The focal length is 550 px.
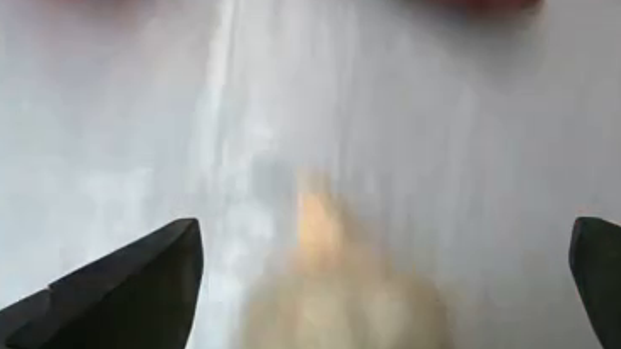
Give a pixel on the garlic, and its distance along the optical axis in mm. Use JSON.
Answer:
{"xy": [340, 332], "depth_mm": 144}

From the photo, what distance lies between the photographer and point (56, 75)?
0.185 meters

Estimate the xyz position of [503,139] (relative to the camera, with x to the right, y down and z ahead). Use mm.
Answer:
(58, -10, 163)

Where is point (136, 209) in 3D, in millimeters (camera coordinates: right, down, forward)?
(-51, 10, 163)

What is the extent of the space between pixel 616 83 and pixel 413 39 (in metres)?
0.066

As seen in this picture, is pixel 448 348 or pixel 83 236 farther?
pixel 83 236

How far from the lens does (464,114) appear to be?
0.548 feet

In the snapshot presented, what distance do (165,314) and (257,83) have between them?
0.100 meters

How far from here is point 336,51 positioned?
0.180m

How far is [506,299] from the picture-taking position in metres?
0.144

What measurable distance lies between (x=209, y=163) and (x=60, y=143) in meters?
0.049

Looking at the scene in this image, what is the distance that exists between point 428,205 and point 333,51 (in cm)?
6.1

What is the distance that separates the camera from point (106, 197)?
0.165m

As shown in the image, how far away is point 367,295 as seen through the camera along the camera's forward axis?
5.80 inches

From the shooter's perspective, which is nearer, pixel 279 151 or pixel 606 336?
pixel 606 336

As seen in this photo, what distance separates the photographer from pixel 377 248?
0.500 feet

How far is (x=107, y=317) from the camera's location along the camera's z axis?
0.245ft
